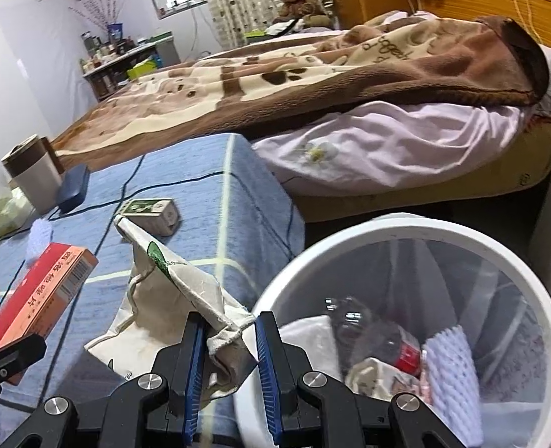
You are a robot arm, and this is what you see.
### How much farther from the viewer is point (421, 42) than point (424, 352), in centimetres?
approx. 49.8 centimeters

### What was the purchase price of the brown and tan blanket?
The price of the blanket cannot be determined from the photo.

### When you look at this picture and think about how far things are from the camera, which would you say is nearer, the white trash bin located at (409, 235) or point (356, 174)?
the white trash bin located at (409, 235)

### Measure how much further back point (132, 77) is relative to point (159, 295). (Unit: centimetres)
approx. 195.0 centimeters

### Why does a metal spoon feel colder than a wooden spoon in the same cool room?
Metal conducts heat away from the hand more quickly than wood does.

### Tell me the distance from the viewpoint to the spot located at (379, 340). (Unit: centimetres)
approx. 22.0 centimeters

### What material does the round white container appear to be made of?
Plastic

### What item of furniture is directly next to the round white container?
A bed with blue bedding

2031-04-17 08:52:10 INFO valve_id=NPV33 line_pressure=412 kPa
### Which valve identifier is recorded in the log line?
NPV33

